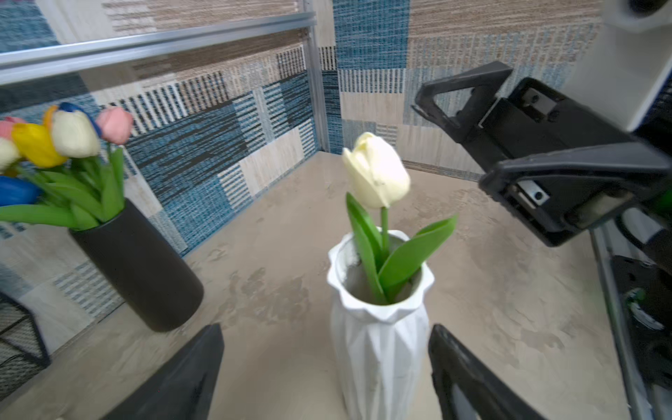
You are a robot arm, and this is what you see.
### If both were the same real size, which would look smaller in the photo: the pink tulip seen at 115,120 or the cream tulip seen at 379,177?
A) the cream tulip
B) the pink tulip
B

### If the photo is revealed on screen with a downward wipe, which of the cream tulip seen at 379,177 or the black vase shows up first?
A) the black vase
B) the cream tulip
B

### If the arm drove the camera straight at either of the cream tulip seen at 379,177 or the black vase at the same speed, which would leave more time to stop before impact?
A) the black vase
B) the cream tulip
A

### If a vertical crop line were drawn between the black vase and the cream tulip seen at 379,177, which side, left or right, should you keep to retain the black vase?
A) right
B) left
B

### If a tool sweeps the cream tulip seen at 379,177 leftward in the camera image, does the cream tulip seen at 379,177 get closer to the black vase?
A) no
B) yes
B

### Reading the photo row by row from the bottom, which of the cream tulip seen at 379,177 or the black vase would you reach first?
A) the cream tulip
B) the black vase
B

